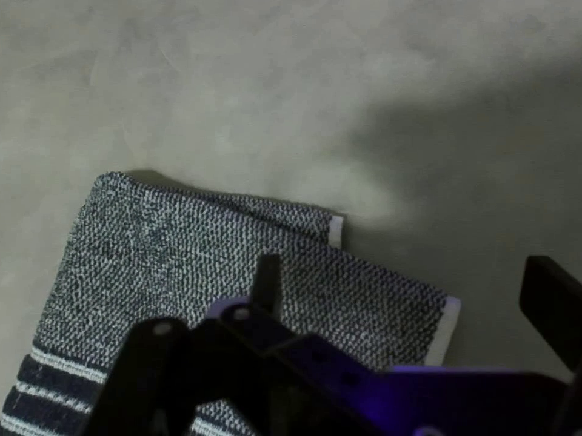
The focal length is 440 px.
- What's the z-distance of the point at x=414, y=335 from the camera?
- It's 22.3 cm away.
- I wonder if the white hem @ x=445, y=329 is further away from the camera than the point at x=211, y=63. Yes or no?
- No.
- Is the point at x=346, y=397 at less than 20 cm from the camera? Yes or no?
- Yes.
